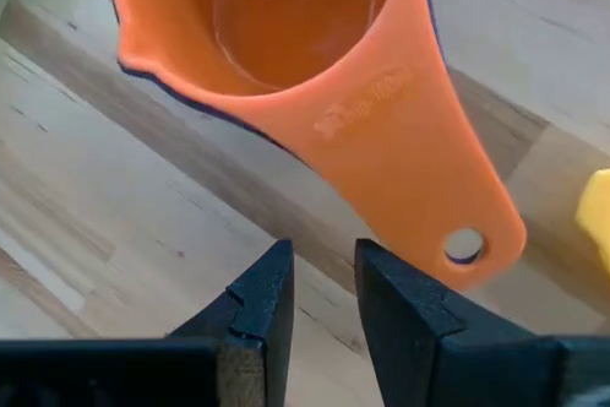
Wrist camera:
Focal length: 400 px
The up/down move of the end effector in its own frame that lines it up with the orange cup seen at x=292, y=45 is 5.3 centimeters up.
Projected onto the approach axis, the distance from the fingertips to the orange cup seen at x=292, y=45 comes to 6.1 centimeters.
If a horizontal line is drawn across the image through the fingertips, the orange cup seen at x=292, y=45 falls above it.
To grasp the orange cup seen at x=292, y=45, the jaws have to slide left.
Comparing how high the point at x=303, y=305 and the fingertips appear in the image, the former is lower.
